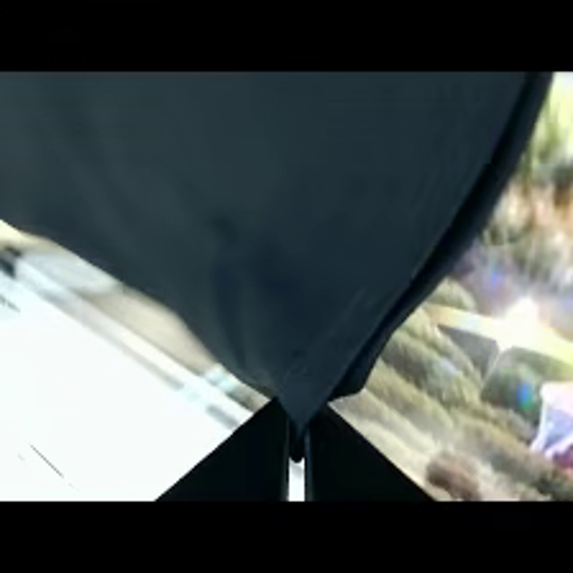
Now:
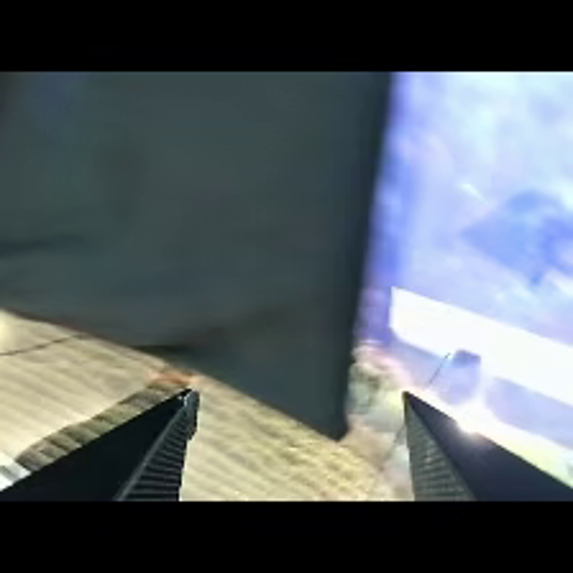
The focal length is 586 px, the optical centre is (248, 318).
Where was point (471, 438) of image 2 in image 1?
on the gripper
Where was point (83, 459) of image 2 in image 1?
on the gripper
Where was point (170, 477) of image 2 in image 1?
on the gripper
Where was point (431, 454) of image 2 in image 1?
on the gripper
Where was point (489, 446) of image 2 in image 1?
on the gripper
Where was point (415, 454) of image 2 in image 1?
on the gripper
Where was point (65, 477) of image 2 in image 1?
on the gripper
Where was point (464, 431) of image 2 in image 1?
on the gripper
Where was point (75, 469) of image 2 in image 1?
on the gripper
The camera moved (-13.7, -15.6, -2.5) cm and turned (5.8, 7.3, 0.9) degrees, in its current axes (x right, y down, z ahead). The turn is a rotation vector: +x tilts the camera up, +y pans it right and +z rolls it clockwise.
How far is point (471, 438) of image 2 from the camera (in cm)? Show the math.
Match in image 1: it moves with the camera, so can't triangulate
Estimated depth ≈ 13.2 cm
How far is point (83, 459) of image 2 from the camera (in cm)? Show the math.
Match in image 1: it moves with the camera, so can't triangulate
Estimated depth ≈ 11.9 cm
